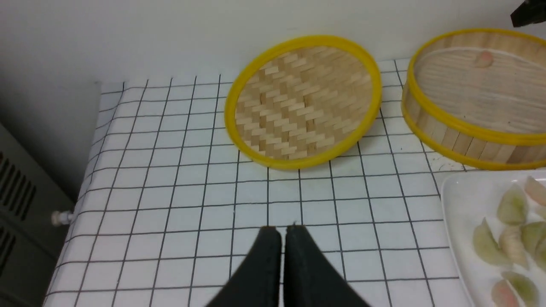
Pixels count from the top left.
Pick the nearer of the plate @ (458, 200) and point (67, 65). the plate @ (458, 200)
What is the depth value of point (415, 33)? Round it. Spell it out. seventy centimetres
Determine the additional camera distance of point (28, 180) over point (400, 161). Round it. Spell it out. eleven centimetres
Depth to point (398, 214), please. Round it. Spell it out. fifty-three centimetres
